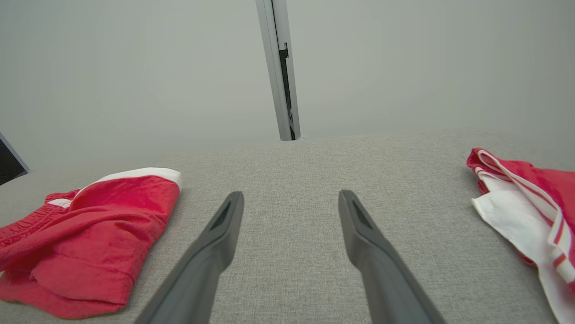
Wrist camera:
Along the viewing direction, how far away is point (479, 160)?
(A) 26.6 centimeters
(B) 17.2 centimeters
A
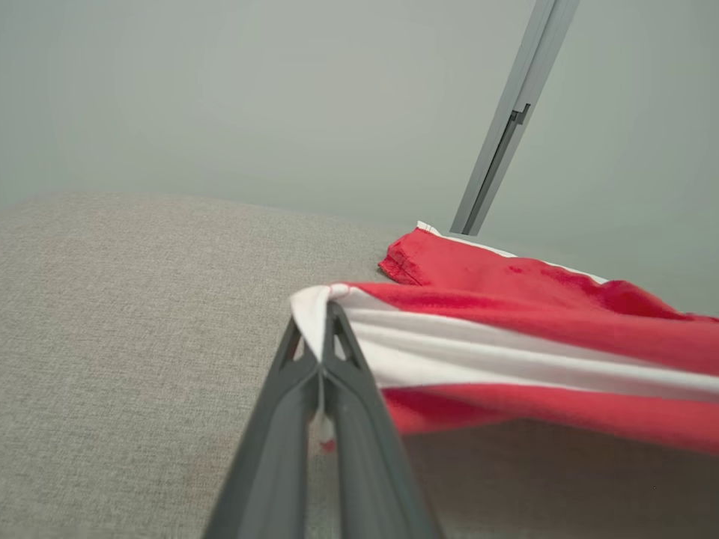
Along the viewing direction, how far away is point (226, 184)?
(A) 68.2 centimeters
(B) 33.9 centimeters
A
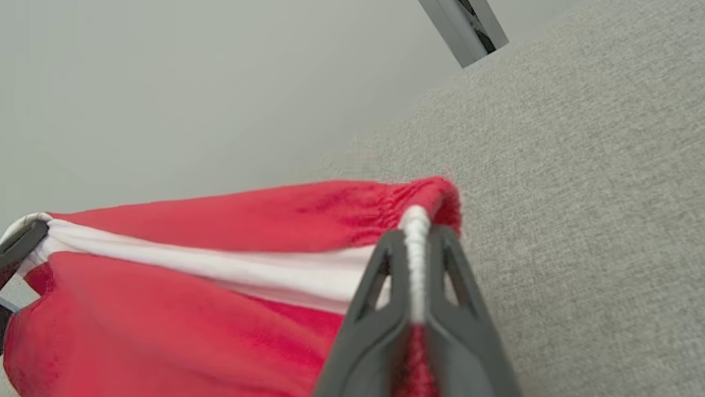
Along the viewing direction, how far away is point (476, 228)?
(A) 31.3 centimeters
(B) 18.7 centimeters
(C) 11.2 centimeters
B
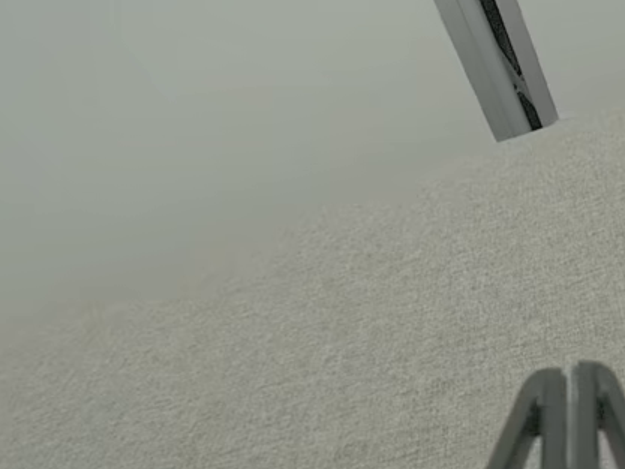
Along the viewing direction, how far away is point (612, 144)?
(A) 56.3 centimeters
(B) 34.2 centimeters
B
